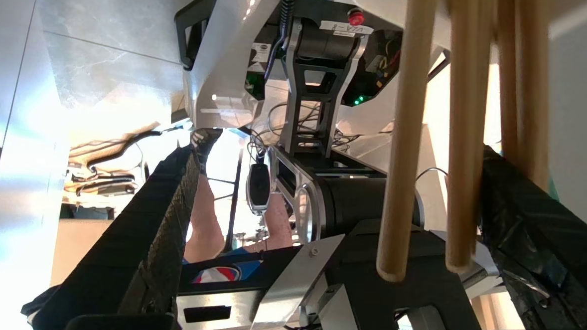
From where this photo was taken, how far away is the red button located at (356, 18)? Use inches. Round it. 21 inches
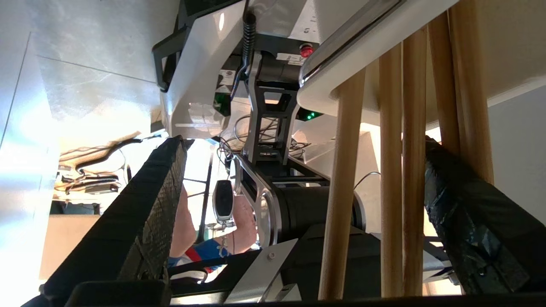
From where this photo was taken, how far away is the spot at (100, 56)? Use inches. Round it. 32 inches
